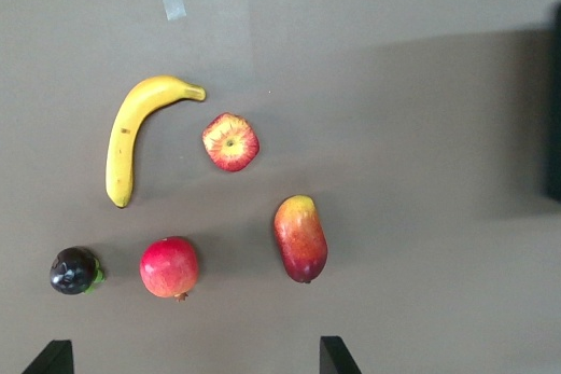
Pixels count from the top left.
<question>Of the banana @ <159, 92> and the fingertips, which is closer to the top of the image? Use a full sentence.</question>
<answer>The banana @ <159, 92> is nearer the top of the image than the fingertips.</answer>
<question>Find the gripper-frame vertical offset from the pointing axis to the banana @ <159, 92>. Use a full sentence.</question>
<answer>For the arm to point straight at the banana @ <159, 92>, its up/down shift in the end effector's frame is 5.9 inches up.</answer>
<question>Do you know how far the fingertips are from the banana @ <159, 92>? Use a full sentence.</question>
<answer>Measured from the fingertips, the banana @ <159, 92> is 15.7 inches away.</answer>
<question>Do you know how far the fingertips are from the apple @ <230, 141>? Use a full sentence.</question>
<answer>Measured from the fingertips, the apple @ <230, 141> is 14.1 inches away.</answer>
